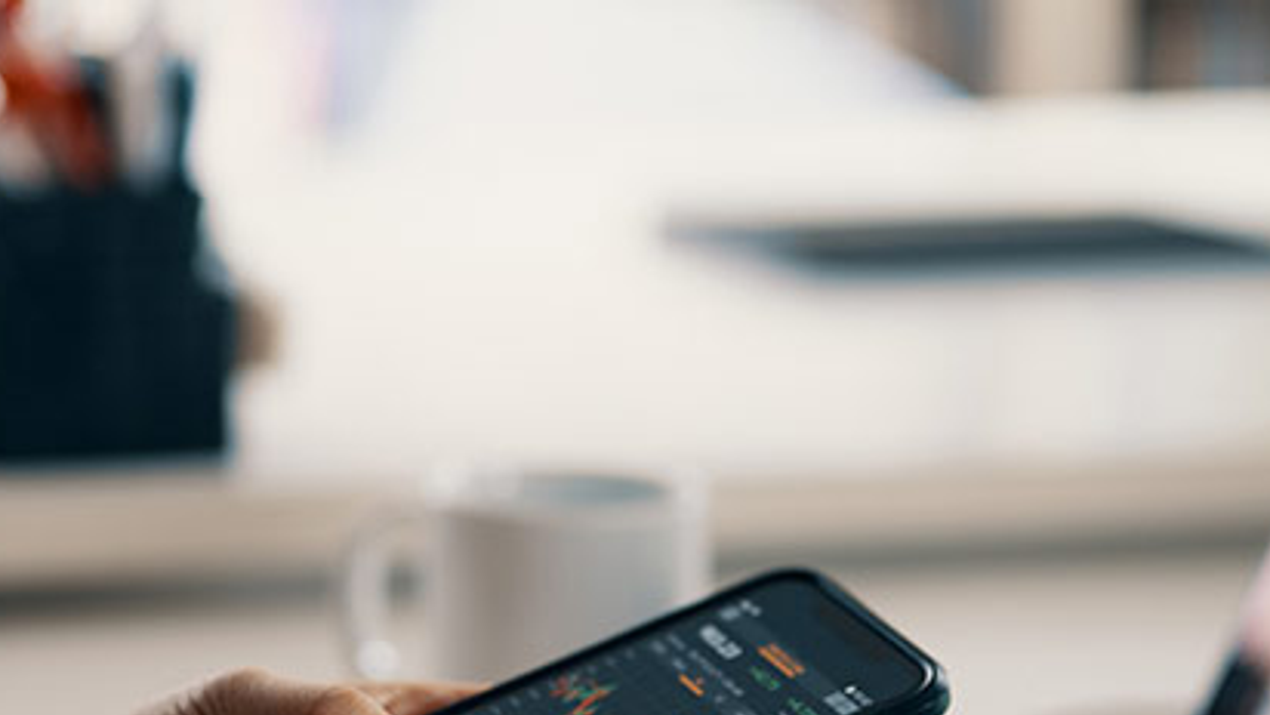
- How far away does the white coffee mug sit from the point where this was shot?
- 3.5 feet
- How far away does the pen holder sit from the point where this was shot?
- 4.3 feet
- How far away does the spot at pixel (41,491) sit from the point where this was shot?
- 4.2 feet
